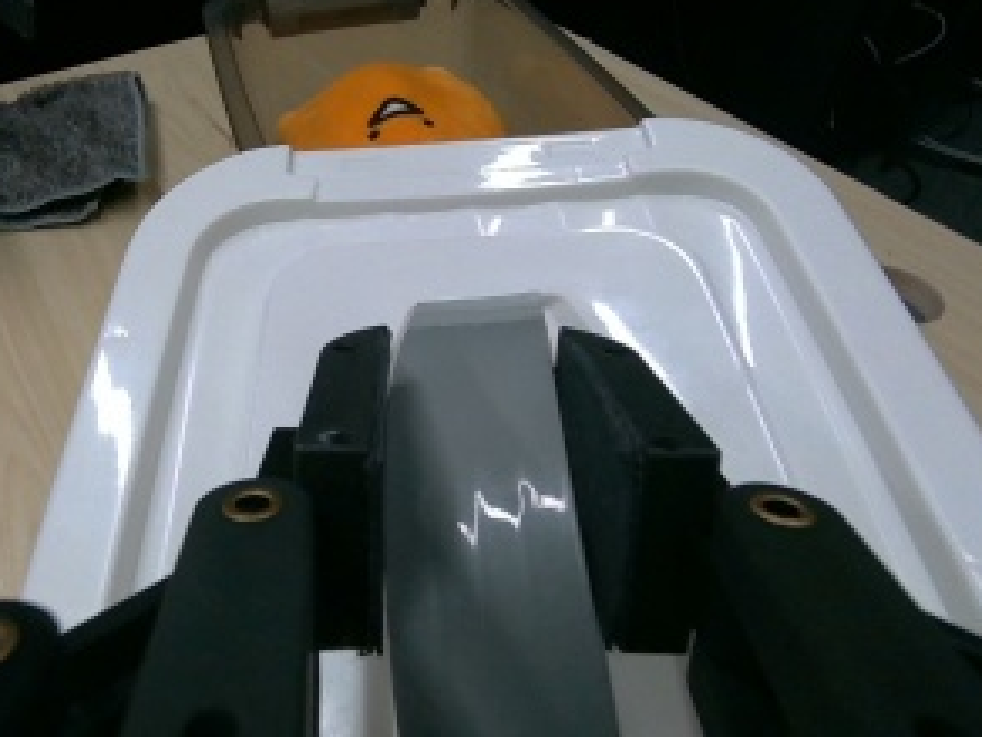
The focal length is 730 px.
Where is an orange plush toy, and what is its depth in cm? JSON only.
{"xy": [391, 106], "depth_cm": 34.2}
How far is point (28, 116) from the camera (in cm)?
49.0
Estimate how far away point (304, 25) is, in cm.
42.2
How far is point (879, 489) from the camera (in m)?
0.121
